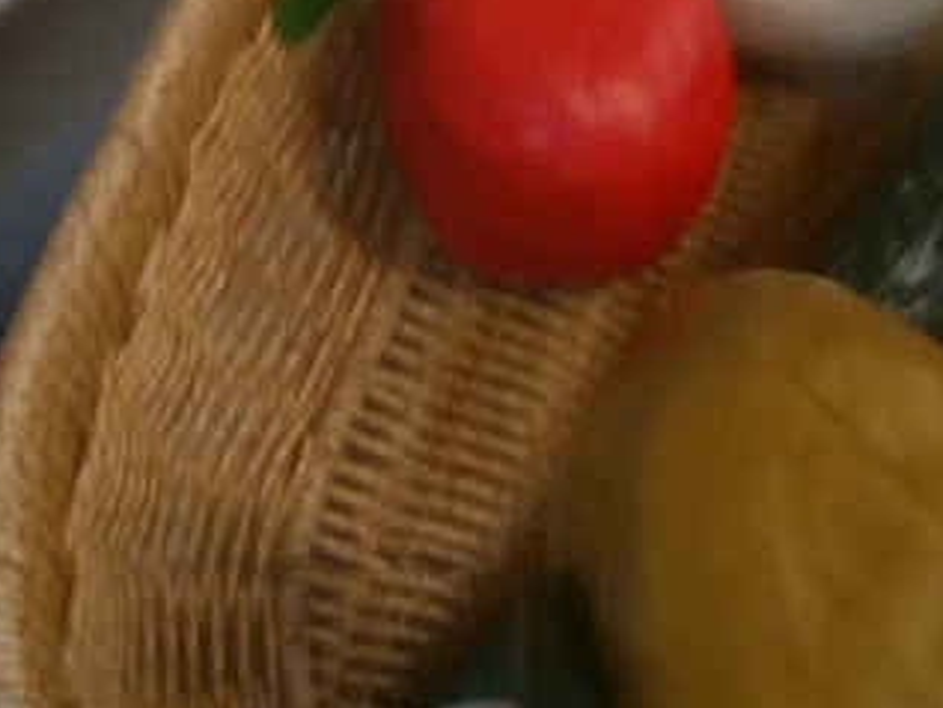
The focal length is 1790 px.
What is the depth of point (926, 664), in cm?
15.4
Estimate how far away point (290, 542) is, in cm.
34.4
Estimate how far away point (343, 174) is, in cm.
37.6
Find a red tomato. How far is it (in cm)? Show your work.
Position in the image: (551, 40)
Edge pixels: (382, 87), (733, 87)
Apparent size = 733 - 382 = 351 px
Actual size ~ 6.8 cm
Depth = focal length * actual size / apparent size = 1790 * 6.8 / 351 = 34.7 cm
